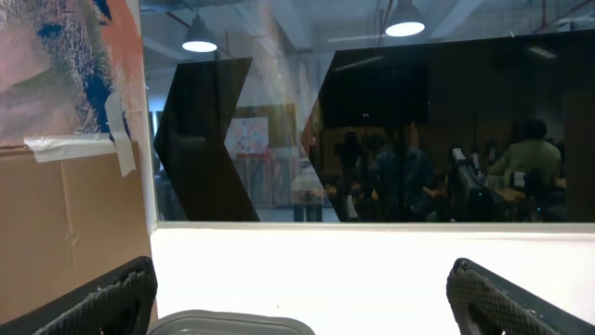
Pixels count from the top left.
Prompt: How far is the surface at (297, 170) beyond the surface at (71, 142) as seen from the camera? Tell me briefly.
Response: By about 16.9 cm.

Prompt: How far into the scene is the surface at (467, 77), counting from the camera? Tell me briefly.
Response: 65.7 cm, roughly.

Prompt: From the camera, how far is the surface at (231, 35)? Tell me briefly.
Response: The camera is 72.8 cm from the surface at (231, 35).

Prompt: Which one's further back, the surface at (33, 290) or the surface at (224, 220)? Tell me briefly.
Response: I think the surface at (224, 220).

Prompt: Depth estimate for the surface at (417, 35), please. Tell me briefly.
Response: About 66.0 cm from the camera.

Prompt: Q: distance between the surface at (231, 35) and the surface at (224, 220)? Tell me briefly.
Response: Close to 46.6 cm.

